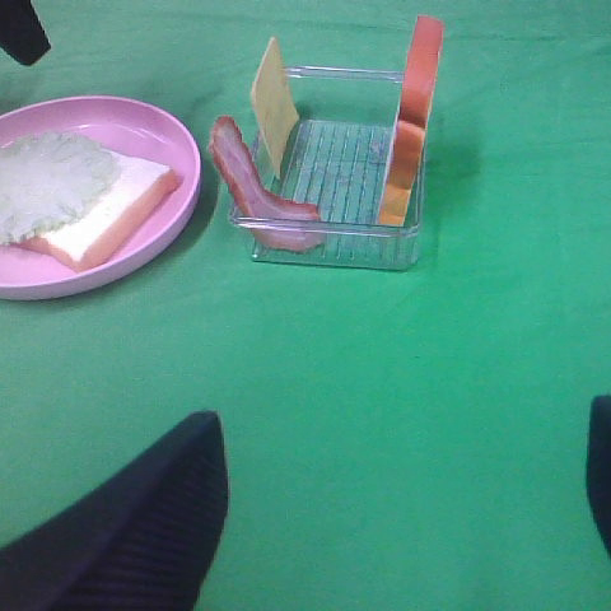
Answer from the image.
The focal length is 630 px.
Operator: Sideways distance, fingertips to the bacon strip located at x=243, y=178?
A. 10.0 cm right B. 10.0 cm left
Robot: B. 10.0 cm left
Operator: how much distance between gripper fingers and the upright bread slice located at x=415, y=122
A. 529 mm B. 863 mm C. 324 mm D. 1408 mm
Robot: C. 324 mm
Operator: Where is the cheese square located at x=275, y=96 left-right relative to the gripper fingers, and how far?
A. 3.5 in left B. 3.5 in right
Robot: A. 3.5 in left
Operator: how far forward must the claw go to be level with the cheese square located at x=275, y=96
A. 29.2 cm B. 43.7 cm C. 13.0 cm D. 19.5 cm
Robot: B. 43.7 cm
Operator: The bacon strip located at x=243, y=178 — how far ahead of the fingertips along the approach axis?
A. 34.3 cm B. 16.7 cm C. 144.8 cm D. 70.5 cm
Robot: A. 34.3 cm
